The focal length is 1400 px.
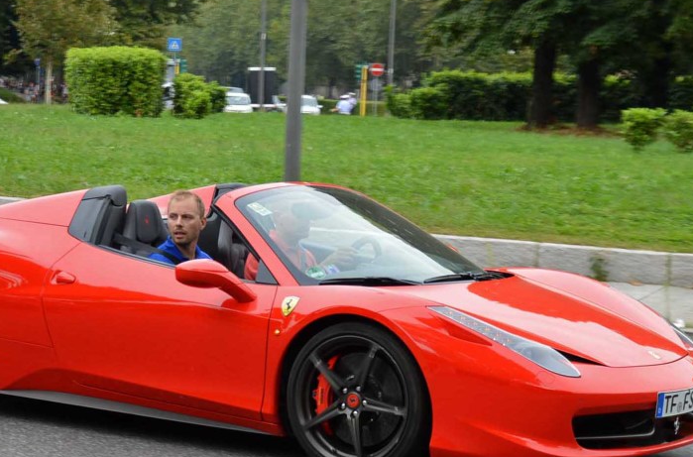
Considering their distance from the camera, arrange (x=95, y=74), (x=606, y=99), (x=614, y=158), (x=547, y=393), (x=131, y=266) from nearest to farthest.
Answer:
(x=547, y=393), (x=131, y=266), (x=614, y=158), (x=95, y=74), (x=606, y=99)

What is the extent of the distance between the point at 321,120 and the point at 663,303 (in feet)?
83.1

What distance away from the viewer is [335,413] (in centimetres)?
587

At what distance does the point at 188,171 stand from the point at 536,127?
54.9 ft

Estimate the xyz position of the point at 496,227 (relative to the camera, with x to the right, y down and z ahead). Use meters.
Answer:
(1.47, -0.01, 13.82)

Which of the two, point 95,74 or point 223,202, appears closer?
point 223,202

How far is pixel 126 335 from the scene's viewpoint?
635cm

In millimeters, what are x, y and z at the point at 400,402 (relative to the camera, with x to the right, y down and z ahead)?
(222, 723, 5775)

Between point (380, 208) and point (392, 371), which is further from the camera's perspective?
point (380, 208)

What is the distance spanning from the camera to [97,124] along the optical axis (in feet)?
88.9

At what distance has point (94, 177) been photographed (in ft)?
57.4

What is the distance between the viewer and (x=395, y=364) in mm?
5766

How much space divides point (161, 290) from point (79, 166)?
12542 mm

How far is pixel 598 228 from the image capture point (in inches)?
541

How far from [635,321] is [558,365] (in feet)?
3.08

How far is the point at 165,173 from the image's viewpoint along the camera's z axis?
708 inches

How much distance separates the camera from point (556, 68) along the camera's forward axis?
1834 inches

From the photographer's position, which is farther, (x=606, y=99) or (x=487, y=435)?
(x=606, y=99)

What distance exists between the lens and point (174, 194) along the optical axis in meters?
6.63

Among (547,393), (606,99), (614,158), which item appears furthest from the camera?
(606,99)

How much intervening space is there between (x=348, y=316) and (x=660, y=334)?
58.3 inches

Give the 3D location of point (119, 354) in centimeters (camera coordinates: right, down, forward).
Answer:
(-104, 58, 638)

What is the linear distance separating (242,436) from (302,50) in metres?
7.59
